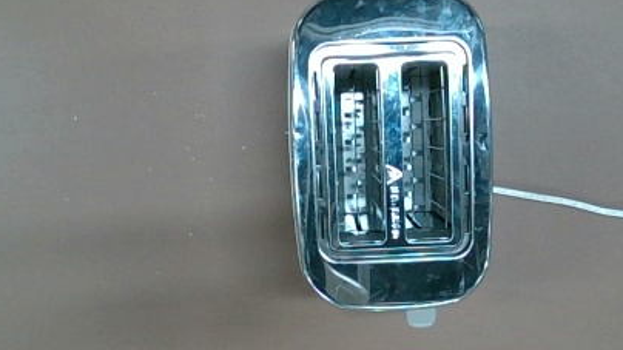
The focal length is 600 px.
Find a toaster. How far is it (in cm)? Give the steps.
Pixel: (387, 80)
Edges: (290, 155), (491, 155)
Size in the image = 491 - 290 = 201 px
Physical size: about 15.4 cm
Distance = focal length * physical size / size in the image = 600 * 15.4 / 201 = 46.0 cm
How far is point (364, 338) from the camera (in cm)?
65.5
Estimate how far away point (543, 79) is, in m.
0.627
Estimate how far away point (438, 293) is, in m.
0.465
